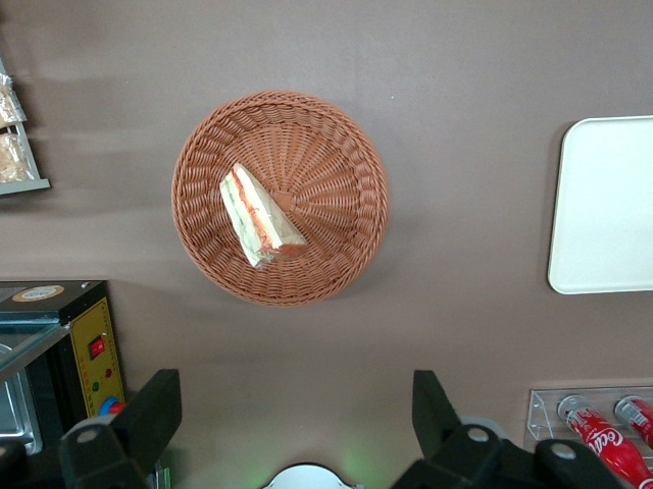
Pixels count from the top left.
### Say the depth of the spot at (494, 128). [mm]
It's 563 mm away.

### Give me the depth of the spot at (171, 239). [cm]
Around 60.3 cm.

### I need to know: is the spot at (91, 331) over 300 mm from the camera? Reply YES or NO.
YES

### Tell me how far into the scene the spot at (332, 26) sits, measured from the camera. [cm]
52.6 cm from the camera.

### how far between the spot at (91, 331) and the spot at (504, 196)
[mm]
637 mm or so.

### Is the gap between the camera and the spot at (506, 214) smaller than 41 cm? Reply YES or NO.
NO

